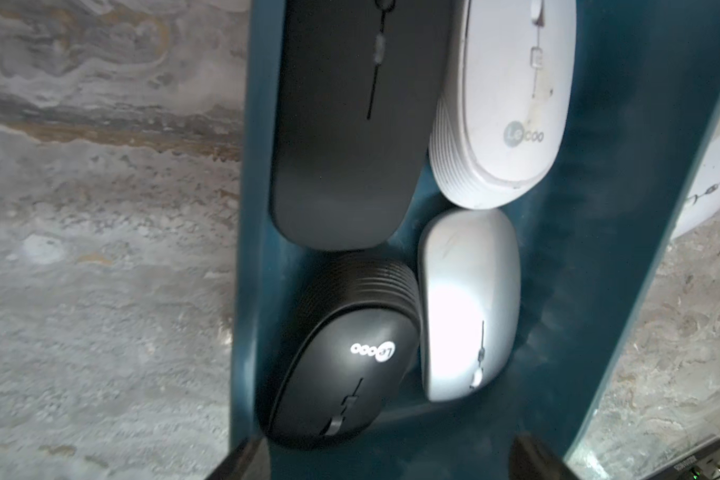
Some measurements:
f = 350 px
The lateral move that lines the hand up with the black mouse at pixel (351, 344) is 1.5 centimetres to the left.
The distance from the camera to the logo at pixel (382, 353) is 15.0 centimetres.
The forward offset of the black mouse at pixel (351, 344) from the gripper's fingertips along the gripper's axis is 4.9 centimetres.
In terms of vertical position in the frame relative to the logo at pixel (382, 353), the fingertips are further down.
